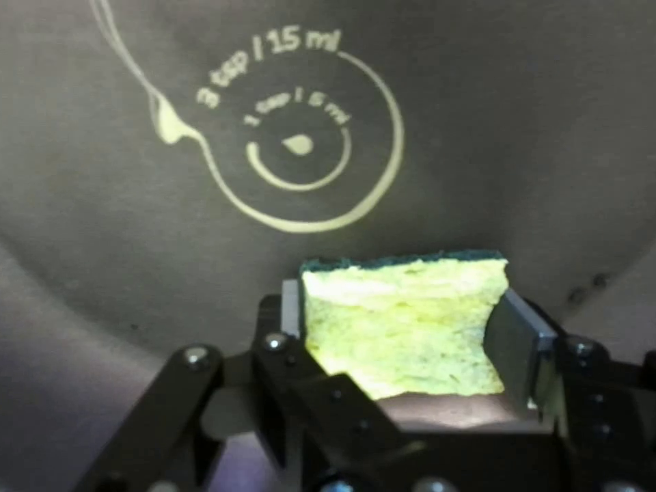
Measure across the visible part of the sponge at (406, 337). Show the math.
Real span ≈ 4.4 cm
Opposite edges: (403, 258), (409, 393)
Span in the image = √((409 - 403)² + (393 - 258)²) = 135 px
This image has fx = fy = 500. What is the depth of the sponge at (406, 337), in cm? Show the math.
Distance from the camera = focal length · real span / span in the image = 500 · 4.4 / 135 = 16.3 cm
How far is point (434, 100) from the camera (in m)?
0.135
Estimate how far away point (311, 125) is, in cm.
14.2
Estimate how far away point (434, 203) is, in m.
0.154
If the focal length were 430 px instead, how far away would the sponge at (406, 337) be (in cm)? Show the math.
Distance from the camera = focal length · real span / span in the image = 430 · 4.4 / 135 = 14.0 cm
